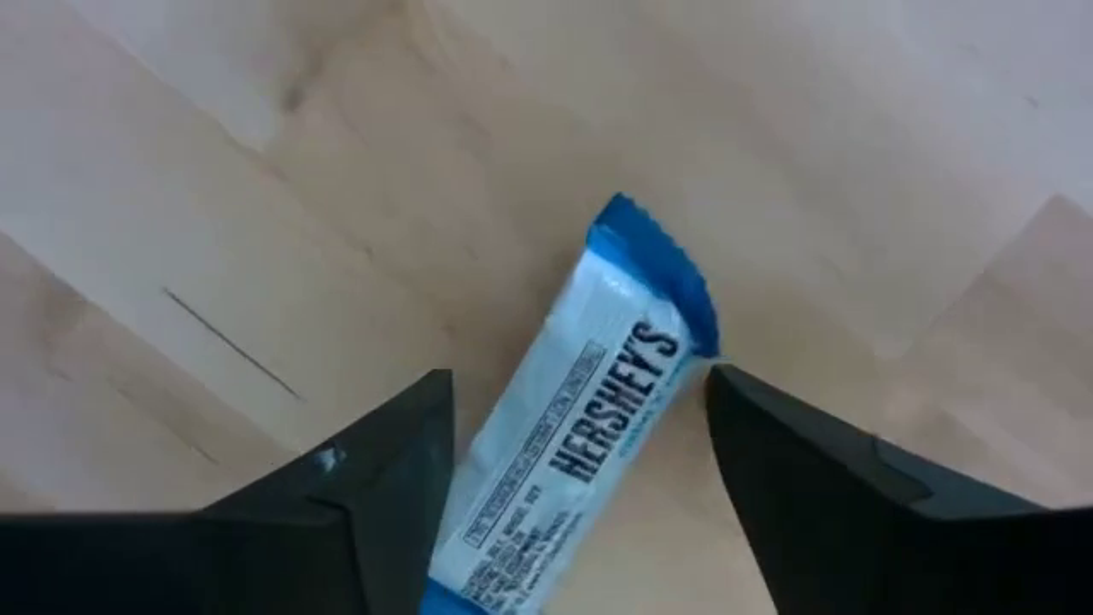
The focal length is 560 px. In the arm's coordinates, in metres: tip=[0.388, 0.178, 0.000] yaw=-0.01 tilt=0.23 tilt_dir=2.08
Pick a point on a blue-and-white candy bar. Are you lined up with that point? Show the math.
Blue-and-white candy bar: pixel (572, 438)
Where the gripper would land: (598, 401)
Gap right in the picture ≈ -0.004 m
Gap up in the picture ≈ -0.004 m
Picture right, in the arm's axes = (cos(yaw), sin(yaw)) = (cos(-0.01), sin(-0.01)) = (1.000, -0.010)
Picture up, in the arm's axes = (-sin(yaw), cos(yaw)) = (0.010, 1.000)
Move = gap right × picture right + gap up × picture up = -0.004 × (1.000, -0.010) + (-0.004) × (0.010, 1.000) = (-0.004, -0.004) m
Target = tip + move = (0.388, 0.178) + (-0.004, -0.004) = (0.384, 0.174) m
Length of the move = √((-0.004)² + (-0.004)²) = 0.006 m
Lined up (within 0.02 m)? 0.006 < 0.02, so yes
